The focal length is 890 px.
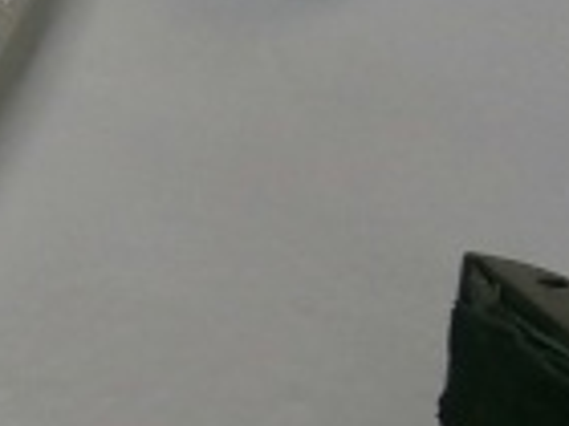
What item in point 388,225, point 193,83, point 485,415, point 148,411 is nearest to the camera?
point 485,415

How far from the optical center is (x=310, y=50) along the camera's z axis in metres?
0.220

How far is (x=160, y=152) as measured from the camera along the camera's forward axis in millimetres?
206

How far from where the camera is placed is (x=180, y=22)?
227 millimetres

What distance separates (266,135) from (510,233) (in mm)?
57

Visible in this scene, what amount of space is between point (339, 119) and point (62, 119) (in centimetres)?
6.6

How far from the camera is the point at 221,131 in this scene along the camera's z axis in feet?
0.683

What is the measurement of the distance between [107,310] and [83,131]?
1.92 inches

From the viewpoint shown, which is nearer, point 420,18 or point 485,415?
point 485,415

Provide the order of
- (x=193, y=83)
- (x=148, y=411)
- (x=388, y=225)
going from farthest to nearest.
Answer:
(x=193, y=83)
(x=388, y=225)
(x=148, y=411)

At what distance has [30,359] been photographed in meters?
0.179

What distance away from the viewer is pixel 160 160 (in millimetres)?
204

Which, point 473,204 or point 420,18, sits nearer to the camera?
point 473,204

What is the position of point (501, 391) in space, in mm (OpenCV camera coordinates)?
(21, 18, 93)

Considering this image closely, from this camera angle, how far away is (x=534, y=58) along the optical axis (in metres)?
0.217

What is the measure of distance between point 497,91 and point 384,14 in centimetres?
3.4

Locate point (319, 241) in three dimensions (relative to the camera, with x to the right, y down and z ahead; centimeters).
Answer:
(0.6, 0.6, 19.3)

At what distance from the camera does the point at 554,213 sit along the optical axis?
0.195 metres

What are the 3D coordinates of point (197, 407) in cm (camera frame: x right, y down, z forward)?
(-1.8, 3.9, 17.3)

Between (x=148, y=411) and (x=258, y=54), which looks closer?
(x=148, y=411)

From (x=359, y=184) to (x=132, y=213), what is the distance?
0.050 meters

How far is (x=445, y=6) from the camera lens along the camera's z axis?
226 mm

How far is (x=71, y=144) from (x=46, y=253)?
1.18 inches
